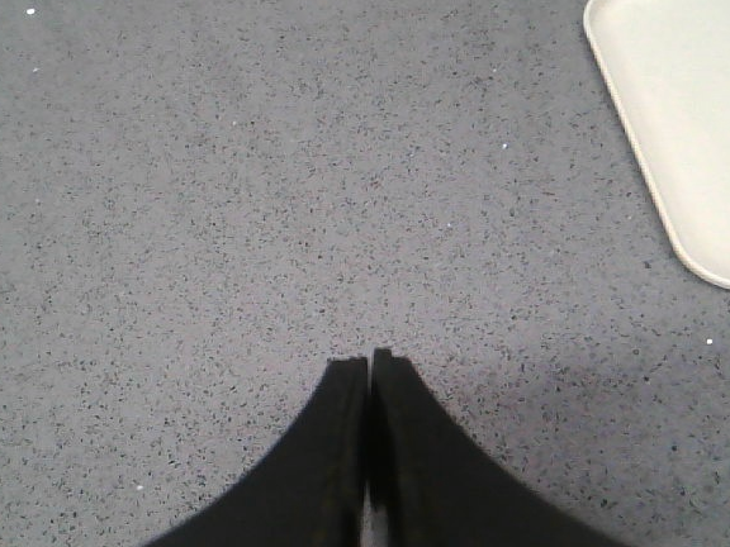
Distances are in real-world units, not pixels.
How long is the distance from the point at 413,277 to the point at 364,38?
0.194m

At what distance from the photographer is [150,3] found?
516 mm

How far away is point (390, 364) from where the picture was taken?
0.119 meters

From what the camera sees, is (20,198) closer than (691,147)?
No

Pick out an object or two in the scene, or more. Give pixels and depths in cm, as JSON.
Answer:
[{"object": "plate", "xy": [710, 120], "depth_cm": 34.8}, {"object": "speckled grey table", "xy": [217, 208], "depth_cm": 40.9}]

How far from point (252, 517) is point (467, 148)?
33.7 centimetres

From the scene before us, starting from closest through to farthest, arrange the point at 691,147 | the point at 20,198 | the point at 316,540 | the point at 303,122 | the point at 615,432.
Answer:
the point at 316,540
the point at 615,432
the point at 691,147
the point at 303,122
the point at 20,198

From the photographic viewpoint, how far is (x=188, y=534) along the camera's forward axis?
0.066 metres

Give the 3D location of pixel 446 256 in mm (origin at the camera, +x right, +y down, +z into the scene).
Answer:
(47, -10, 355)

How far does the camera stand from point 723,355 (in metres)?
0.298

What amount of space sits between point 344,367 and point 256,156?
325 millimetres

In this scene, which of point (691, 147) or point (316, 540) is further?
point (691, 147)

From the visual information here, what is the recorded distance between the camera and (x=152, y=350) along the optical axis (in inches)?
14.83

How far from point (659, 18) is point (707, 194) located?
0.420ft

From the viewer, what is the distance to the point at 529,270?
33.9cm

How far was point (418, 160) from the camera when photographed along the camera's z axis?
1.269 ft

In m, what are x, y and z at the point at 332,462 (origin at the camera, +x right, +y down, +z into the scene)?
(-0.004, 0.025, 0.082)

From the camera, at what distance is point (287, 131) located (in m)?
0.423
